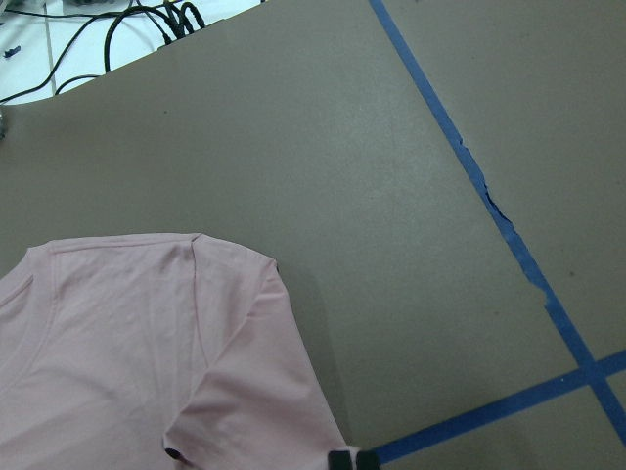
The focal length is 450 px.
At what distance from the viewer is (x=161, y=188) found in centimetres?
38.4

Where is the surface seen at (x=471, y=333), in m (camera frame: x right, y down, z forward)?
(0.101, 0.064, 0.291)

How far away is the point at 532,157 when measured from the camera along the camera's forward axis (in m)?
0.327

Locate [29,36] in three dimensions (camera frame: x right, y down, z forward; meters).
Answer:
(-0.418, -0.289, 0.662)

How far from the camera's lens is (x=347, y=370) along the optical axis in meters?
0.298

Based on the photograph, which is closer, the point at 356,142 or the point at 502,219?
the point at 502,219

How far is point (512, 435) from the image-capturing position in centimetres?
26.6

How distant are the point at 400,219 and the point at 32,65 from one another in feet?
1.966

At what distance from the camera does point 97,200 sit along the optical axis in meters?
0.393

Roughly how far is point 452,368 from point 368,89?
230mm

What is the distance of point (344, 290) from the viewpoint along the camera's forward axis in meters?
0.319

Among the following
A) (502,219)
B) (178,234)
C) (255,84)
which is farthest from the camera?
(255,84)

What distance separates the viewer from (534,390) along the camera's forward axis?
272 mm

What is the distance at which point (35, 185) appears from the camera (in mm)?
414

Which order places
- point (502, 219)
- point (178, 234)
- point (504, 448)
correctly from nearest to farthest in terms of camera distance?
point (504, 448)
point (502, 219)
point (178, 234)

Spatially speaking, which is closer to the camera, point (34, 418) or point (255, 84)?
point (34, 418)

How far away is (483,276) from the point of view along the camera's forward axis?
303 millimetres

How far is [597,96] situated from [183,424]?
1.194 feet

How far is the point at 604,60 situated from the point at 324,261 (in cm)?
26.4

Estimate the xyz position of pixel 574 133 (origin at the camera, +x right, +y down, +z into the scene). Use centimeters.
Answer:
(18.9, -7.2, 32.7)

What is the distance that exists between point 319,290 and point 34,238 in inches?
10.17

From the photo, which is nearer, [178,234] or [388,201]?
[388,201]

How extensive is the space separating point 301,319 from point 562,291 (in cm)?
17.2
